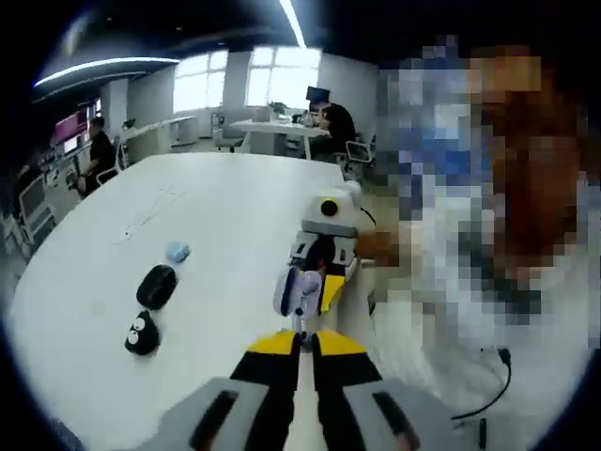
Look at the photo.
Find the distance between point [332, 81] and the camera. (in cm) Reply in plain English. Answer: Relative to the camera, point [332, 81] sits at a depth of 328.2 centimetres.
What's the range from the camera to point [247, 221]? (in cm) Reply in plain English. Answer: In camera coordinates, point [247, 221] has a depth of 46.3 centimetres.
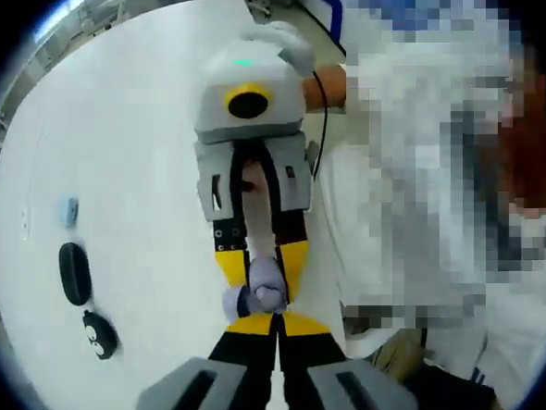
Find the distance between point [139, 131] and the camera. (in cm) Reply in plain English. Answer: Relative to the camera, point [139, 131] sits at a depth of 21.4 centimetres.
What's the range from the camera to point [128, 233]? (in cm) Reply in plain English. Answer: In camera coordinates, point [128, 233] has a depth of 18.8 centimetres.
